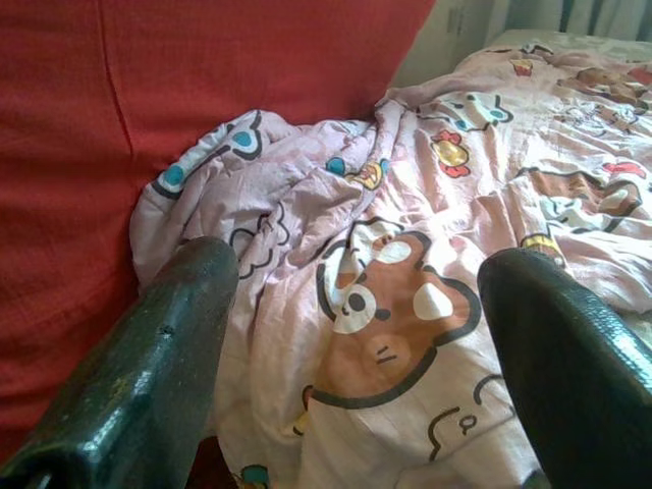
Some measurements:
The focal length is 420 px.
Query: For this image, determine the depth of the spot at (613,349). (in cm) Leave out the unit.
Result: 6.1
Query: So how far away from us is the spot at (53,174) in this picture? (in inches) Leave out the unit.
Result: 15.6
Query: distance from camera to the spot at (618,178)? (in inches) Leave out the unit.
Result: 26.4
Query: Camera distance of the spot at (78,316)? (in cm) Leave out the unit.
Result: 51.3
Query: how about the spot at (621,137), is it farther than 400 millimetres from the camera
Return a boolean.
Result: true
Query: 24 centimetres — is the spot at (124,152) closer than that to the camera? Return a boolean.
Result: false
